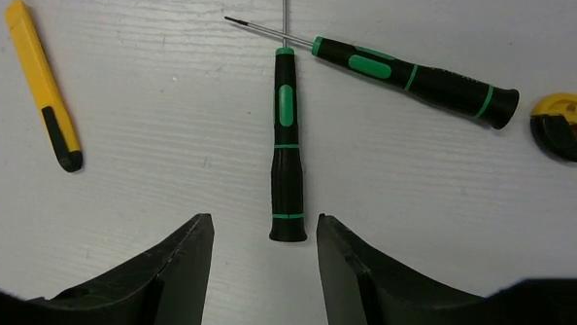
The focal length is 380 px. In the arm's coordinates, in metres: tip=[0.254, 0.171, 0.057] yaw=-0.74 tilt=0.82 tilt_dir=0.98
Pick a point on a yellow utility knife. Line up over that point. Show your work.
Yellow utility knife: pixel (25, 39)
Going straight down, the gripper lands at: (277, 207)
Offset right in the image ≈ -0.143 m
Offset up in the image ≈ 0.093 m
Image right, in the arm's axes = (cos(yaw), sin(yaw)) = (cos(-0.74), sin(-0.74)) = (0.738, -0.674)
Image up, in the arm's axes = (-sin(yaw), cos(yaw)) = (0.674, 0.738)
Move = offset right × image right + offset up × image up = -0.143 × (0.738, -0.674) + 0.093 × (0.674, 0.738) = (-0.043, 0.165) m
New position = tip + move = (0.254, 0.171) + (-0.043, 0.165) = (0.211, 0.336) m
Distance to move = √((-0.043)² + 0.165²) = 0.171 m
Lined up to begin with (within 0.02 m)? 0.171 ≥ 0.02, so no
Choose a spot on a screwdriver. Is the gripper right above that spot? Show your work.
Screwdriver: pixel (470, 97)
Going straight down, the gripper lands at: (277, 207)
Offset right in the image ≈ 0.088 m
Offset up in the image ≈ 0.052 m
Image right, in the arm's axes = (cos(yaw), sin(yaw)) = (cos(-0.74), sin(-0.74)) = (0.738, -0.674)
Image up, in the arm's axes = (-sin(yaw), cos(yaw)) = (0.674, 0.738)
Move = offset right × image right + offset up × image up = 0.088 × (0.738, -0.674) + 0.052 × (0.674, 0.738) = (0.100, -0.021) m
New position = tip + move = (0.254, 0.171) + (0.100, -0.021) = (0.354, 0.150) m
Distance to move = √(0.100² + (-0.021)²) = 0.102 m
Lined up (within 0.02 m)? 0.102 ≥ 0.02, so no
